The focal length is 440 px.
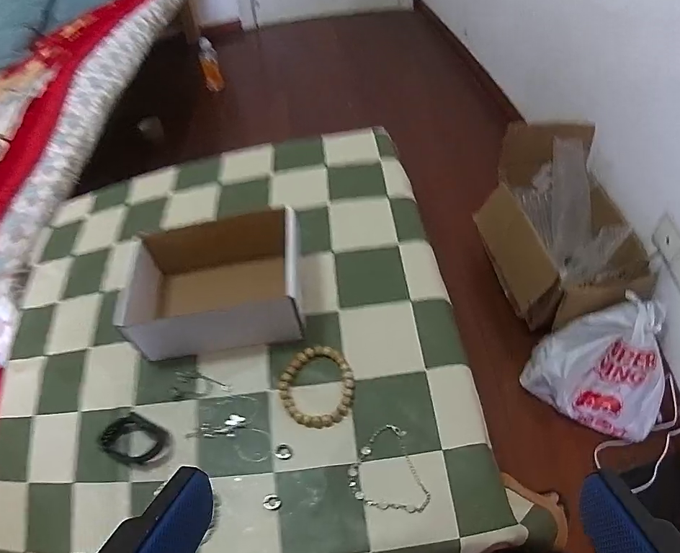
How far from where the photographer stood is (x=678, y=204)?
0.672 m

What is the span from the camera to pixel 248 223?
0.484 m

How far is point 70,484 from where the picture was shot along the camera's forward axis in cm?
37.1

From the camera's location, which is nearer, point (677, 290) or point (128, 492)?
point (128, 492)

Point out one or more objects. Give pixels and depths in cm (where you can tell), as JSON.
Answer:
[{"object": "wooden bead bracelet", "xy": [318, 387]}, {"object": "green-and-cream checked table", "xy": [383, 286], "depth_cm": 48.1}, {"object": "silver chain necklace", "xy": [392, 479]}, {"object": "white shopping bag", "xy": [606, 372], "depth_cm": 66.8}, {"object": "black band", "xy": [133, 438]}, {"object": "open cardboard box", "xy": [213, 286], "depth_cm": 50.3}]

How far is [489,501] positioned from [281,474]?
18.8cm

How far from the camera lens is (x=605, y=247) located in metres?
0.808

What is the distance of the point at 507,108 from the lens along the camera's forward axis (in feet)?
4.603

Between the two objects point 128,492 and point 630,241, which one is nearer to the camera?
point 128,492

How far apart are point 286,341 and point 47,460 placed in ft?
1.030

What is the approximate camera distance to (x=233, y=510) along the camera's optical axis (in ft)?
1.144

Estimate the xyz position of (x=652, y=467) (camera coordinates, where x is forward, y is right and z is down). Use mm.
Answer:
(669, 628, 368)

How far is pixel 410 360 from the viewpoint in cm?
42.4

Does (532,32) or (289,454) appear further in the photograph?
(532,32)

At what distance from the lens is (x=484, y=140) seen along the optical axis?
4.533 feet

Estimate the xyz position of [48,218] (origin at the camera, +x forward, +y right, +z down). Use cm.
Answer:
(69.0, -53.9, -12.8)

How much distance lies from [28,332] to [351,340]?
446 mm

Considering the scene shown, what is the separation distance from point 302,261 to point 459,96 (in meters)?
1.336
